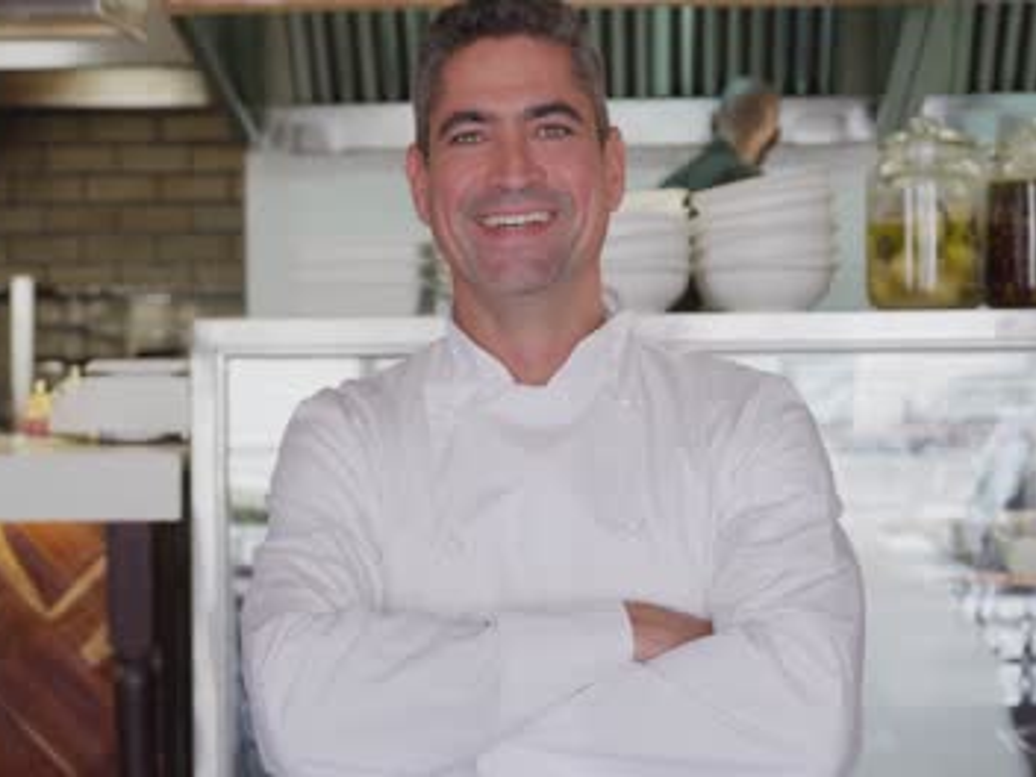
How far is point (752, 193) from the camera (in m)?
2.127
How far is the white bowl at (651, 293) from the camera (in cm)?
213.5
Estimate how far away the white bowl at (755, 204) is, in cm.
212.7
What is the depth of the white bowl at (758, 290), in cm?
213.5
